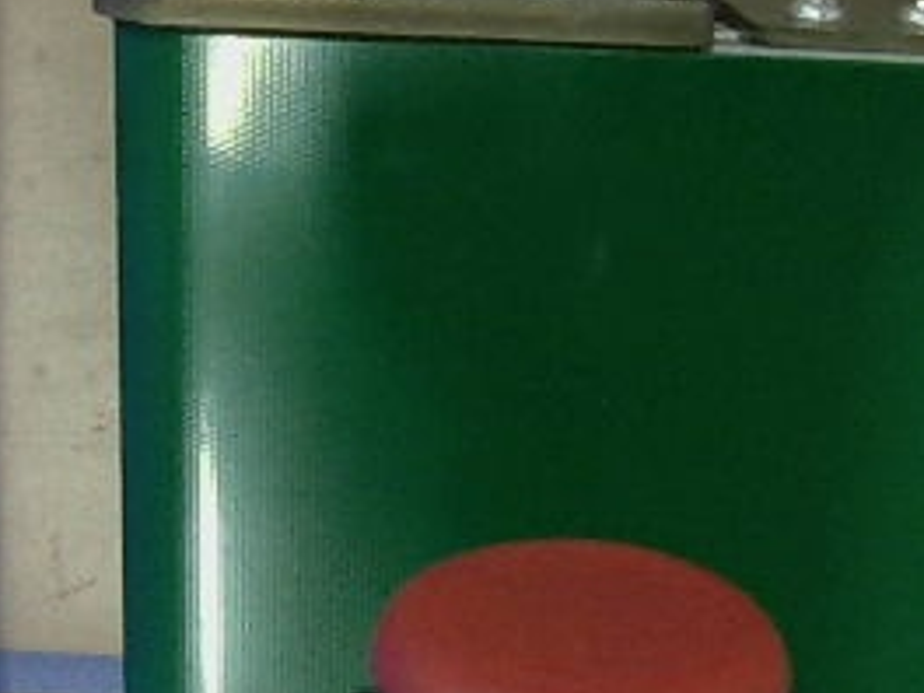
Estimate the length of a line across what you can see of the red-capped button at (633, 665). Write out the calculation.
Physical size ≈ 3.8 cm
Edge pixels: (376, 665), (789, 665)
Apparent size = 789 − 376 = 413 px
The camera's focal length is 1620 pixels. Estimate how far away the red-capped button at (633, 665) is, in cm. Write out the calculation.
Depth = focal length × physical size ÷ apparent size = 1620 × 3.8 ÷ 413 = 14.9 cm
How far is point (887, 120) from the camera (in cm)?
21.4
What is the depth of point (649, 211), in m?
0.217
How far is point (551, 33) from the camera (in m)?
0.211
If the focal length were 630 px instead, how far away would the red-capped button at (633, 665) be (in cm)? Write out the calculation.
Depth = focal length × physical size ÷ apparent size = 630 × 3.8 ÷ 413 = 5.8 cm
